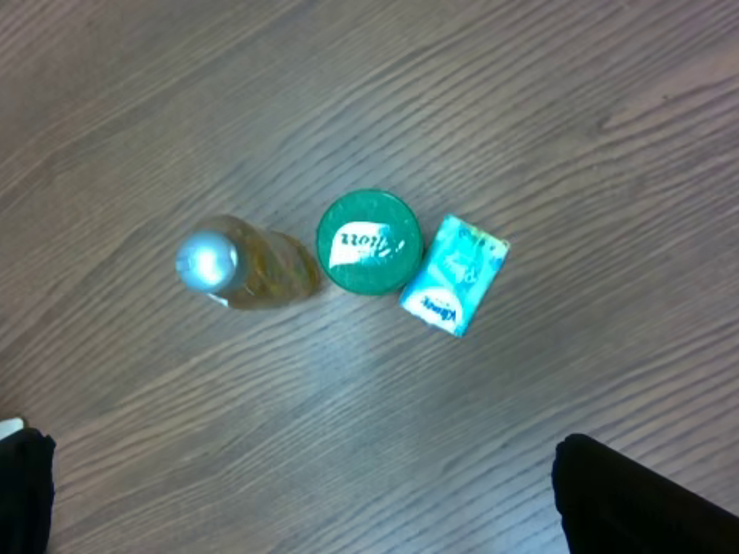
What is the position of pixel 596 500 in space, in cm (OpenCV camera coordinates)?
(3.7, 3.7, 8.6)

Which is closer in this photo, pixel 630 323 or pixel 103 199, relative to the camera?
pixel 630 323

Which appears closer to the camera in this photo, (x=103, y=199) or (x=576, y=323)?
(x=576, y=323)

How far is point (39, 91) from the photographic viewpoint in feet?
1.348

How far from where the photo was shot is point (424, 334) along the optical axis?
1.262 feet

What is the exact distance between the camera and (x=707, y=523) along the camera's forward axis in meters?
0.067

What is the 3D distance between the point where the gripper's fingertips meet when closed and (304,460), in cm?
31.9

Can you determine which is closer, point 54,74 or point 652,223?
point 652,223

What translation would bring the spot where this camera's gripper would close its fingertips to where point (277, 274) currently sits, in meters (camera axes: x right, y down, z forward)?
(-0.042, -0.036, 0.186)

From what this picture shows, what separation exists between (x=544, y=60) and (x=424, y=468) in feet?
1.037

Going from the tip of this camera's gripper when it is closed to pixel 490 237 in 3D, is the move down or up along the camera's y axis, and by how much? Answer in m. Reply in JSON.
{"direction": "up", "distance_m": 0.062}

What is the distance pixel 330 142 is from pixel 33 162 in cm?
26.7

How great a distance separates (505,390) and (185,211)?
0.287 metres

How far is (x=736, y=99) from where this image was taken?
0.370m

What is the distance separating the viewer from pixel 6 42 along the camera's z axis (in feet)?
1.356

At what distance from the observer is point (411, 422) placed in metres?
0.385

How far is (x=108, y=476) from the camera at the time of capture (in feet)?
1.325

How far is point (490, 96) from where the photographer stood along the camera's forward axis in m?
0.382

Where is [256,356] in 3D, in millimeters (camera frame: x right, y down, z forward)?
(-92, 64, 395)

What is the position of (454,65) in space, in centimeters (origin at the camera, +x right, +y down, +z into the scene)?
(6.3, -16.0, 38.4)

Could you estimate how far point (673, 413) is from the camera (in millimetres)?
371

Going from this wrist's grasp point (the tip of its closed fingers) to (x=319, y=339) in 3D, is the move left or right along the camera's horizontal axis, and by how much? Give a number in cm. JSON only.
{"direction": "left", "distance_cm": 3.0}

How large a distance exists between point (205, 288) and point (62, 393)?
27.4 cm

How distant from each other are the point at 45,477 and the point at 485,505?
0.352 m

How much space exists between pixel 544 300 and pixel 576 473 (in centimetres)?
30.0
